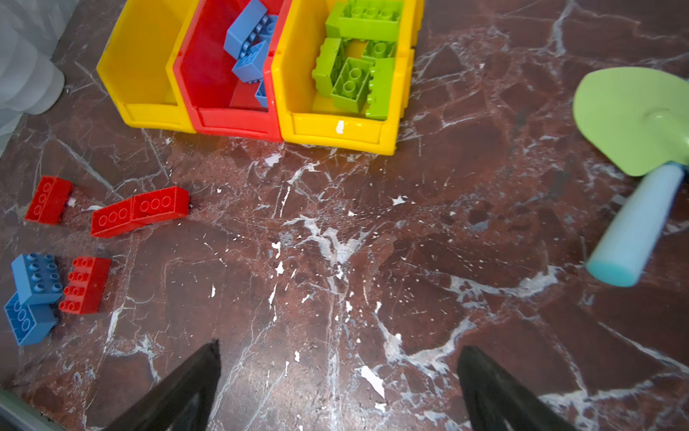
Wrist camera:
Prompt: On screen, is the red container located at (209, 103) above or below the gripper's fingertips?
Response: In the photo, the red container located at (209, 103) is above the gripper's fingertips.

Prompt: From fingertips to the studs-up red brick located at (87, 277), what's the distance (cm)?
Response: Around 36.7 cm to the studs-up red brick located at (87, 277).

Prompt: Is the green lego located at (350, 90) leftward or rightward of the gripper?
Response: The answer is right.

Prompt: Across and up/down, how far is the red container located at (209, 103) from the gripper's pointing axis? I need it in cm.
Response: The in-plane displacement from the gripper axis to the red container located at (209, 103) amounts to 15.1 cm left and 6.9 cm up.

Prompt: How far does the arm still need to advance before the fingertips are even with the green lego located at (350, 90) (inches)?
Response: 9.5 in along the approach axis.

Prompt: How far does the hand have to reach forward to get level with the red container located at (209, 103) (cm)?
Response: Around 26.6 cm forward.

